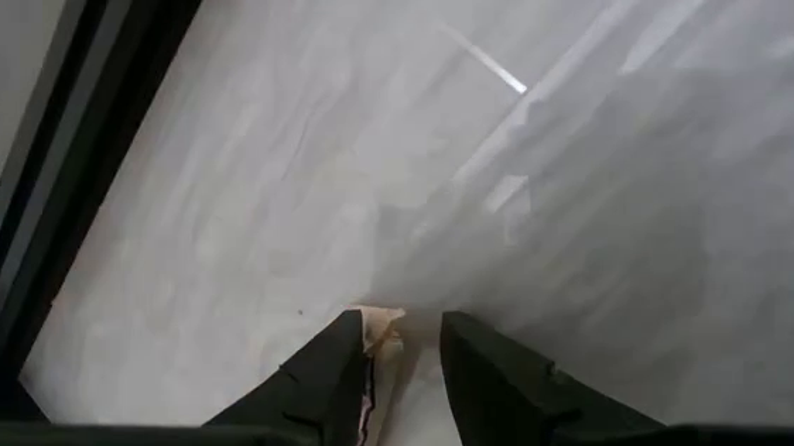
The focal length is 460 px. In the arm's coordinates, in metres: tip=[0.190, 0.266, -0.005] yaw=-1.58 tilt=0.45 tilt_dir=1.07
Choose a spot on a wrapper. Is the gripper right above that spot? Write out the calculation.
Wrapper: pixel (384, 318)
Going straight down, the gripper lands at: (405, 338)
Offset right in the picture ~ -0.004 m
Offset up in the picture ~ 0.005 m
Picture right, in the arm's axes = (cos(yaw), sin(yaw)) = (cos(-1.58), sin(-1.58)) = (-0.009, -1.000)
Picture up, in the arm's axes = (-sin(yaw), cos(yaw)) = (1.000, -0.009)
Move = offset right * picture right + offset up * picture up = -0.004 * (-0.009, -1.000) + 0.005 * (1.000, -0.009) = (0.005, 0.004) m
New position = tip + move = (0.190, 0.266) + (0.005, 0.004) = (0.195, 0.270) m
Length of the move = sqrt(0.005**2 + 0.004**2) = 0.006 m
Lined up (within 0.02 m)? 0.006 < 0.02, so yes
